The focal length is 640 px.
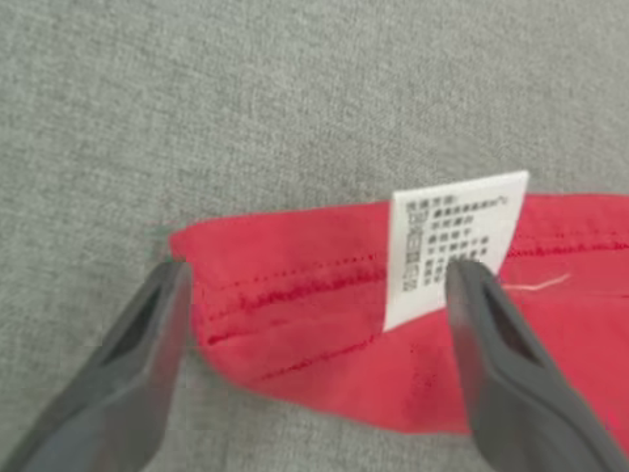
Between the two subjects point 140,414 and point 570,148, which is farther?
point 570,148

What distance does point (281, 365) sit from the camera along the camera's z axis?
0.399ft

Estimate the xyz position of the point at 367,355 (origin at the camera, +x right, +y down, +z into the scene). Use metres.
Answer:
(0.010, 0.024, 0.125)

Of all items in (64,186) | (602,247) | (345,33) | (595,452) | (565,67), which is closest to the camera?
(595,452)

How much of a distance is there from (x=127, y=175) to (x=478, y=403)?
0.079 meters

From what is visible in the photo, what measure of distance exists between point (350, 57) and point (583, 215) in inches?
3.26

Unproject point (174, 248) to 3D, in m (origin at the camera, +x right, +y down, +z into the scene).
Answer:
(-0.027, 0.002, 0.120)

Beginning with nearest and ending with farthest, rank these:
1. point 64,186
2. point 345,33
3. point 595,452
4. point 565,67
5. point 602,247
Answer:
point 595,452 < point 64,186 < point 345,33 < point 602,247 < point 565,67

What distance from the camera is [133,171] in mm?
126

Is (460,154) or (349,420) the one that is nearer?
(349,420)

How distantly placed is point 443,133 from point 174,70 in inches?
2.89

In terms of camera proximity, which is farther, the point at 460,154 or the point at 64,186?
the point at 460,154

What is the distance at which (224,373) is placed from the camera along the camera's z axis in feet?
0.394

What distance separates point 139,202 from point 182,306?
0.033m

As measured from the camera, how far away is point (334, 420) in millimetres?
134

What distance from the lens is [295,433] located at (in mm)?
129

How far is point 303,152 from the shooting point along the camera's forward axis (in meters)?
0.147

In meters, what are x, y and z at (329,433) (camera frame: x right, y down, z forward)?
(0.003, 0.042, 0.133)

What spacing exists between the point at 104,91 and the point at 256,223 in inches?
1.58

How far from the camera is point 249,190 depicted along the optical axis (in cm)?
13.7

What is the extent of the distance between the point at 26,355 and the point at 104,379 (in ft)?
0.120

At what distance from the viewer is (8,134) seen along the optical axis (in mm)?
116

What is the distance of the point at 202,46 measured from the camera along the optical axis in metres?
0.141
